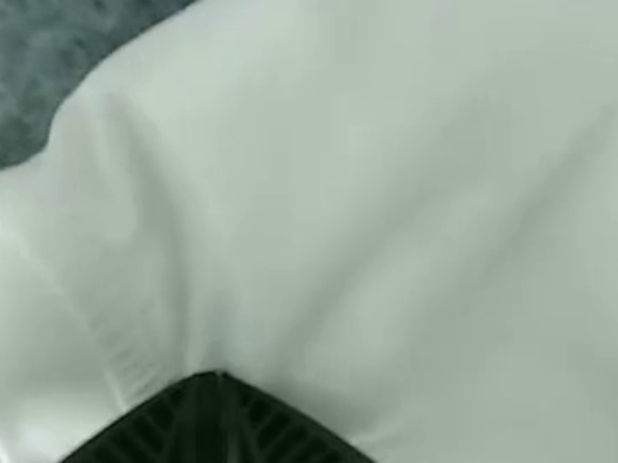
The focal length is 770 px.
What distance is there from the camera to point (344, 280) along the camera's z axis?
0.439 ft

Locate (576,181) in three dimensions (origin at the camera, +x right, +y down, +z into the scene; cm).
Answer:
(4.5, -0.8, 13.4)

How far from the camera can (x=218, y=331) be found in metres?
0.135

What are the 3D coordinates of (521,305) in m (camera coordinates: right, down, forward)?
(0.038, 0.013, 0.139)

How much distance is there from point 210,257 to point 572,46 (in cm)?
6.9

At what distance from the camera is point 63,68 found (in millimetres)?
110

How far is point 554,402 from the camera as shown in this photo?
0.471ft

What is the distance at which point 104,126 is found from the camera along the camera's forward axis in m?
0.125

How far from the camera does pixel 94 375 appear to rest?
0.439 ft

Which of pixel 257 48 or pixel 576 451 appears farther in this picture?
pixel 576 451

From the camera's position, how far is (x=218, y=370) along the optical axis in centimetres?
13.7

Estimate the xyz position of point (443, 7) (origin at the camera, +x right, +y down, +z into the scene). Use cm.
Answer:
(2.1, -3.6, 12.6)

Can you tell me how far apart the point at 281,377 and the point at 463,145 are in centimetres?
5.1

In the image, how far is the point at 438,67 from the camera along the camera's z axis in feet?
0.418

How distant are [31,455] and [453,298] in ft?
0.263

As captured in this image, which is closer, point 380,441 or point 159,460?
point 159,460

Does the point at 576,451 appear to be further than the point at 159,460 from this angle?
Yes

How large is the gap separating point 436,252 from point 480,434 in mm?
37

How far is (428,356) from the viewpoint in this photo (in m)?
0.140
